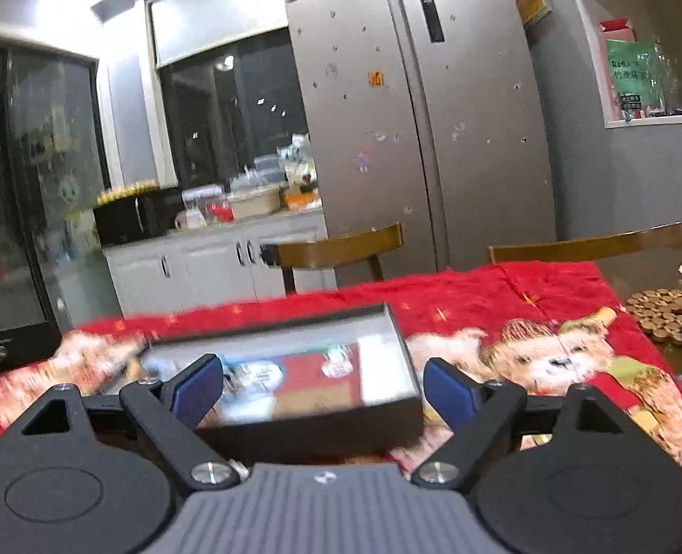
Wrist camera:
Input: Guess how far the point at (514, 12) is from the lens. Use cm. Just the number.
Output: 116.6
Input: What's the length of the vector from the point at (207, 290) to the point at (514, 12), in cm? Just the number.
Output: 196.5
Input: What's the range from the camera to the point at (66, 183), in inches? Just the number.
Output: 71.6
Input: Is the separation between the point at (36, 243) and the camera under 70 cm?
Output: no
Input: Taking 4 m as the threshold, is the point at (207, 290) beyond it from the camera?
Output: no
